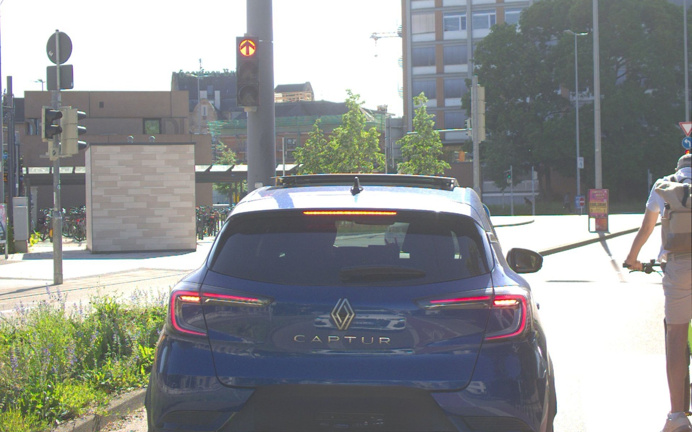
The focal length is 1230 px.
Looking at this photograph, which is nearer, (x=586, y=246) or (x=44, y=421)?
(x=44, y=421)

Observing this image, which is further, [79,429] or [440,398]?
[79,429]

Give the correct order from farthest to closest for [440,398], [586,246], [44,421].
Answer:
[586,246] > [44,421] > [440,398]

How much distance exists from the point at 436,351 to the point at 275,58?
973 centimetres

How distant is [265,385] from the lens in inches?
197

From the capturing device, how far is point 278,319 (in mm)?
4995

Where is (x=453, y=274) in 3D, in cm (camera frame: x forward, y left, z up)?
(504, -45, -25)

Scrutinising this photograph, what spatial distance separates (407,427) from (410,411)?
6.7 inches

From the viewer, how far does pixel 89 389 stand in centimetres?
853

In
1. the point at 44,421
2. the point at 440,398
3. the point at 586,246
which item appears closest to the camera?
the point at 440,398

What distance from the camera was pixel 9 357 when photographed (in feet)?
30.7

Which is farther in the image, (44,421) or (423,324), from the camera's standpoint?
(44,421)

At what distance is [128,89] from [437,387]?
6616 cm

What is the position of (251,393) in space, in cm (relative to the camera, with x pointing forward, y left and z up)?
(497, 37, -73)

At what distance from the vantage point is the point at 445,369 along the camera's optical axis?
4.95 meters

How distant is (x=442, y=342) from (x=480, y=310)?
0.22 metres

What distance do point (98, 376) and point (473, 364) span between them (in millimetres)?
4464

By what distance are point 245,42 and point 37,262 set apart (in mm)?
14078

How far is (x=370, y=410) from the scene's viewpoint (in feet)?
16.3

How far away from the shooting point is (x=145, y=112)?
6976 centimetres

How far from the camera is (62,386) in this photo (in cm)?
818

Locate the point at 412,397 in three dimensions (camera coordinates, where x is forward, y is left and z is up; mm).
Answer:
(4898, -275, -735)

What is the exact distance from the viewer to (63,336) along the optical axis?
9592mm
